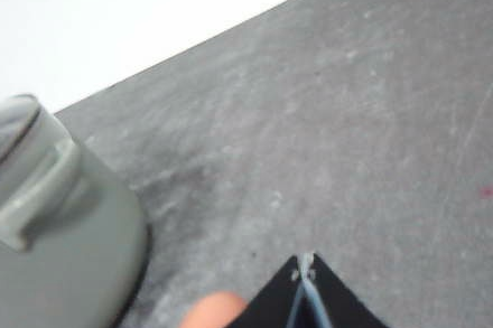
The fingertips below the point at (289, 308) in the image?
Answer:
No.
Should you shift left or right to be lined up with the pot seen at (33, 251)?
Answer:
Left.
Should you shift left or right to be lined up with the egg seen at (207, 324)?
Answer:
Left.
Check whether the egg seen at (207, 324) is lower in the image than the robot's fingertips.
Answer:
Yes.
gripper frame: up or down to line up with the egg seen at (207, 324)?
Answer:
Down.
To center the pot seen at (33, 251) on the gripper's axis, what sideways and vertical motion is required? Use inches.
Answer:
Left: 6.2 in, down: 3.1 in.
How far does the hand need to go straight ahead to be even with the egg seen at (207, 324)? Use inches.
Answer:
2.1 in.
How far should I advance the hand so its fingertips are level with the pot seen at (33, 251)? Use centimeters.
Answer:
14.5 cm.
